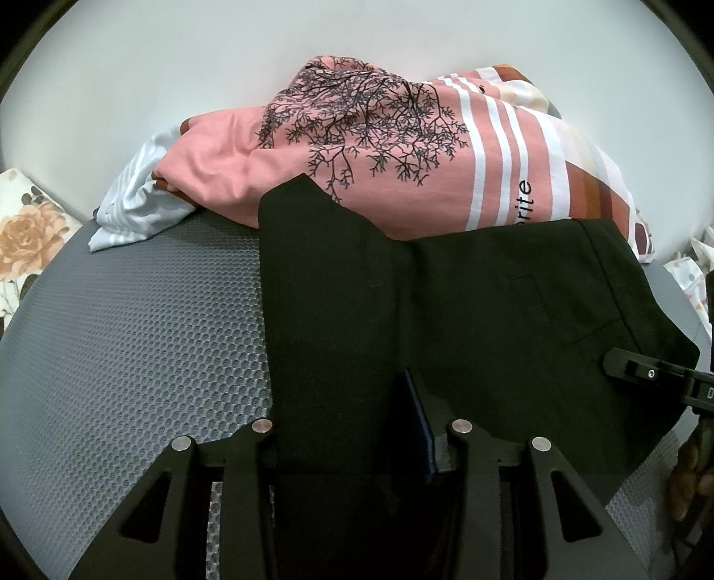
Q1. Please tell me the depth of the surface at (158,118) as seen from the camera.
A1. 0.244 m

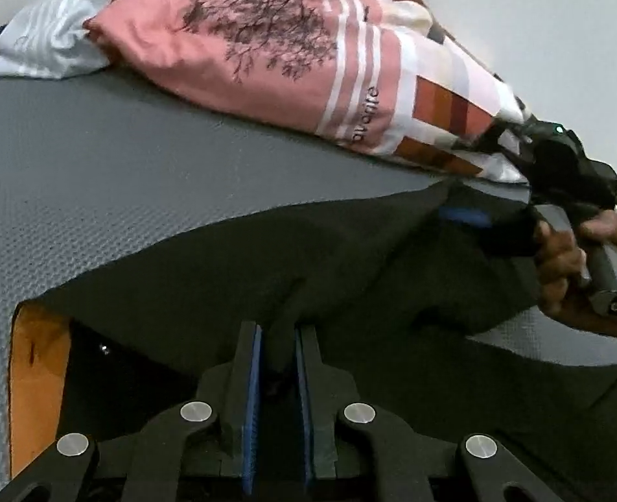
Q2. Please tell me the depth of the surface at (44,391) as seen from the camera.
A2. 0.150 m

